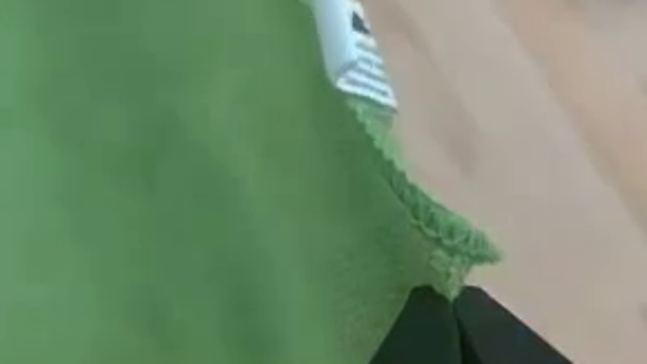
**Depth-wise, the surface at 583,340 or the surface at 436,36: which comes first? Reply in plain English.**
The surface at 583,340 and the surface at 436,36 differ in depth, and the closer of them is the surface at 583,340.

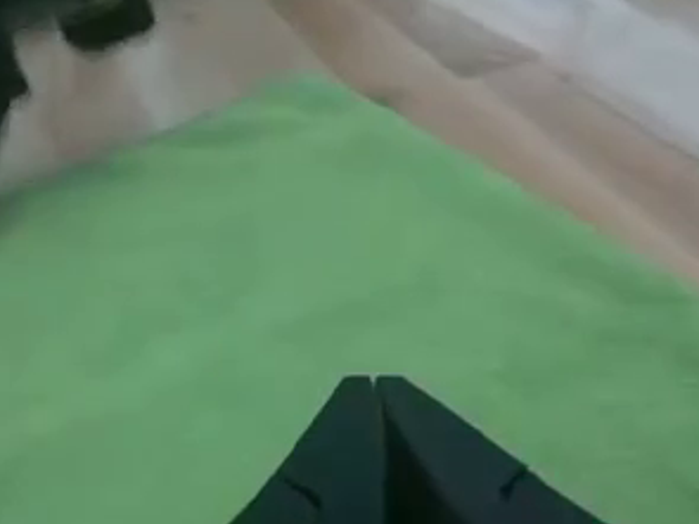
**Depth-wise, the surface at 503,418 or the surface at 13,297: which comes first? Reply in plain English.**
The surface at 503,418 and the surface at 13,297 differ in depth, and the closer of them is the surface at 503,418.

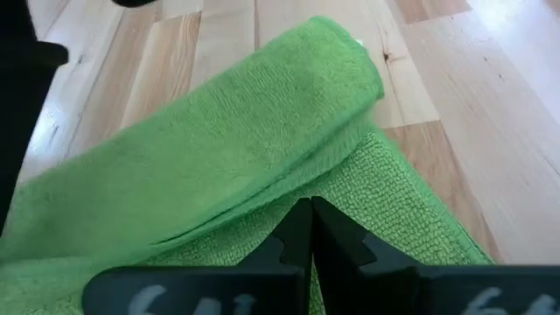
**Depth-wise, the surface at 352,234 or the surface at 71,124: which comes first? Reply in plain English.**
The surface at 352,234 and the surface at 71,124 differ in depth, and the closer of them is the surface at 352,234.

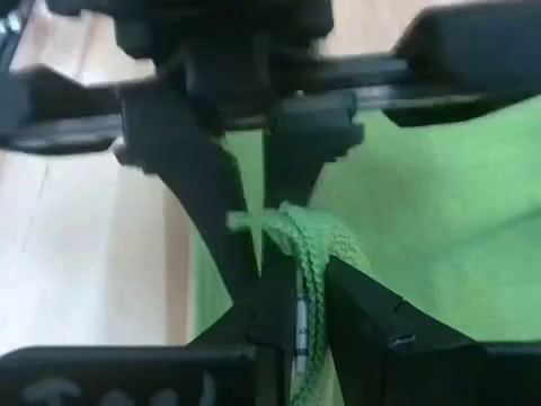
**Depth-wise, the surface at 364,84 or the surface at 414,181: which comes first? Reply in plain English.**
The surface at 364,84 and the surface at 414,181 differ in depth, and the closer of them is the surface at 364,84.

